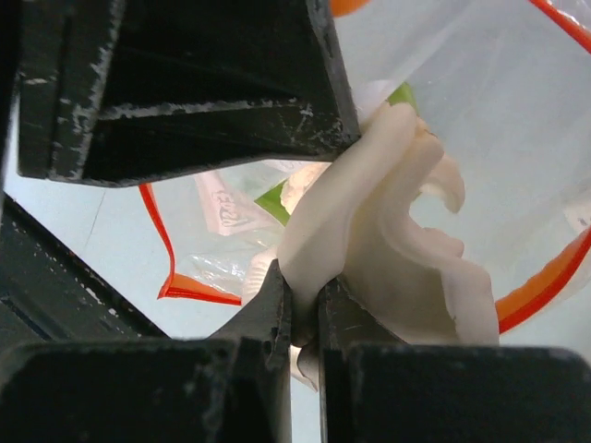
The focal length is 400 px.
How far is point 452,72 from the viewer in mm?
341

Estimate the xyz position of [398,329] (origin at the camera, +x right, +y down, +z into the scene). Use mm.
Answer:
(32, 33, 121)

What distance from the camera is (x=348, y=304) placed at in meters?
0.099

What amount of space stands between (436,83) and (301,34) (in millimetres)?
307

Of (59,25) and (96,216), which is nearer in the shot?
(59,25)

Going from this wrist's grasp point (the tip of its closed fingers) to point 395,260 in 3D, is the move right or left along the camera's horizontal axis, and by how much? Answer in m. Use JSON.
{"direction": "right", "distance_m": 0.026}

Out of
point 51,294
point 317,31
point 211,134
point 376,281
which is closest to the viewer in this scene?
point 317,31

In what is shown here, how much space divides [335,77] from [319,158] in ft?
0.104

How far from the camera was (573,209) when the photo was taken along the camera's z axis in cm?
32.6

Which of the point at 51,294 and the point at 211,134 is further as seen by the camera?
the point at 51,294

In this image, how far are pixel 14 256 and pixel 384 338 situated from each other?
39.9cm

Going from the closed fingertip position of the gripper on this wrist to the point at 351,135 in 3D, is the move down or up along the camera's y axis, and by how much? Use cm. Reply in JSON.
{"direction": "up", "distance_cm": 4.2}

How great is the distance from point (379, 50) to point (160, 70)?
1.041 ft

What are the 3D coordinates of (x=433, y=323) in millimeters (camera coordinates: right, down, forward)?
(41, 31, 117)

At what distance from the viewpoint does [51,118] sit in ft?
0.204

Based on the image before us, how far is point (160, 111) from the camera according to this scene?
0.072 metres

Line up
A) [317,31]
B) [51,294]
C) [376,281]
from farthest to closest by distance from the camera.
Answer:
[51,294]
[376,281]
[317,31]

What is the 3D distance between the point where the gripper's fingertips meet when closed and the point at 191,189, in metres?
0.232

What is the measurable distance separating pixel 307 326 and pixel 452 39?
334 mm

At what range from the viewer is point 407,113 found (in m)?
0.119

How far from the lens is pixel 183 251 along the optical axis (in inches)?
14.06

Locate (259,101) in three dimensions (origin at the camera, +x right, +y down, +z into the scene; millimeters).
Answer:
(-8, -26, 85)

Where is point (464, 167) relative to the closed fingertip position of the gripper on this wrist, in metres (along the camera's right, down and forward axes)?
(0.142, -0.064, 0.188)

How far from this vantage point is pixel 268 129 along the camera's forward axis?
3.96 inches

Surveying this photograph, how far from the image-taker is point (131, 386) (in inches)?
1.30

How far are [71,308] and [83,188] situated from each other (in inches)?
4.29

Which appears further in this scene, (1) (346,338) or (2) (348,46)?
(2) (348,46)
